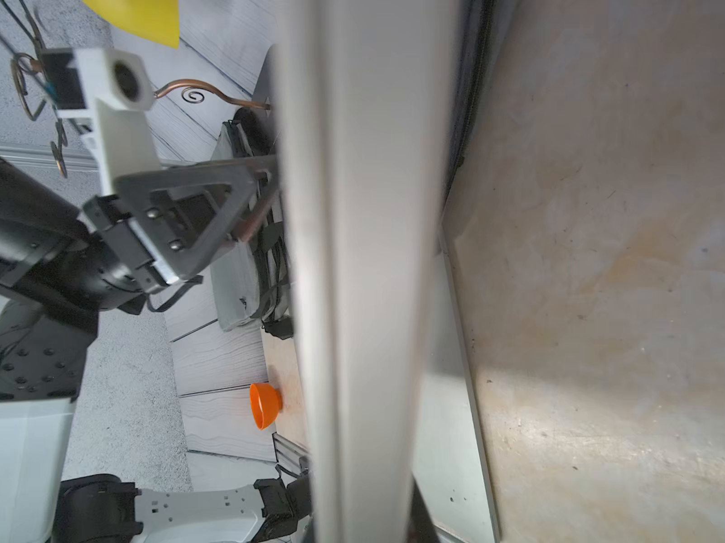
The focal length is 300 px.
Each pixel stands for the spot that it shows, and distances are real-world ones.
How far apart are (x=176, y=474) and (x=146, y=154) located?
78.2 cm

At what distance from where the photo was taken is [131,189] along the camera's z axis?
0.182 m

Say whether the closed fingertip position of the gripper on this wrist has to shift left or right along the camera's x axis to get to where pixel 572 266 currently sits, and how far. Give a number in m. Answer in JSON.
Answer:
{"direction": "right", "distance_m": 0.145}

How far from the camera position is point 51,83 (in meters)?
0.189

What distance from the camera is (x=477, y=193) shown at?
10.50 inches

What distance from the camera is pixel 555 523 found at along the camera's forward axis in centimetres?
23.4

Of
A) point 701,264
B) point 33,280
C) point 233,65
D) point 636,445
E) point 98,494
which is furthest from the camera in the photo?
point 233,65

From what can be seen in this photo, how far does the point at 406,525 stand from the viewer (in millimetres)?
61

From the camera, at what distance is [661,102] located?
6.62 inches

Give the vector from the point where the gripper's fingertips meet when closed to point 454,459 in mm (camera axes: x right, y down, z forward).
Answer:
(94, 132, 219)

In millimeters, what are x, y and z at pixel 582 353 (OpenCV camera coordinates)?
(157, 54, 210)

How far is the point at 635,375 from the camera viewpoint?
0.185 metres

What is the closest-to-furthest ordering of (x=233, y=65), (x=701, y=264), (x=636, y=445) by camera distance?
(x=701, y=264) → (x=636, y=445) → (x=233, y=65)

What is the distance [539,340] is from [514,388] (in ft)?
0.158

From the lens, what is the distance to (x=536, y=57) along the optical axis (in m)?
0.220

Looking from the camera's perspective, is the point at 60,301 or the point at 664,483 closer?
the point at 664,483

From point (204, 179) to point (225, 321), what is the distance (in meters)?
0.642

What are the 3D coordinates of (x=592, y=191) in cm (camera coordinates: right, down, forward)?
(15.2, -4.9, 19.8)

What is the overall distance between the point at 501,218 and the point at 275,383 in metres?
0.712

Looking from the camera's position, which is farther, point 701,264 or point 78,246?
point 78,246

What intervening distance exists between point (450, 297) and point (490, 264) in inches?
1.95

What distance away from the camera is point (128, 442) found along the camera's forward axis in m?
0.678

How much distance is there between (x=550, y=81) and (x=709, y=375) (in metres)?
0.195

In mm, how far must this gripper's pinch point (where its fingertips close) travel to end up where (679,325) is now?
194

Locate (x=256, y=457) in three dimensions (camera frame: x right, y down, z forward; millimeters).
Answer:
(-283, 466, 808)

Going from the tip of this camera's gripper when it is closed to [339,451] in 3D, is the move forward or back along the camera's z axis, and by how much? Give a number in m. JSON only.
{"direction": "back", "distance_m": 0.039}

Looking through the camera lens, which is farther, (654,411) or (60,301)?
(60,301)
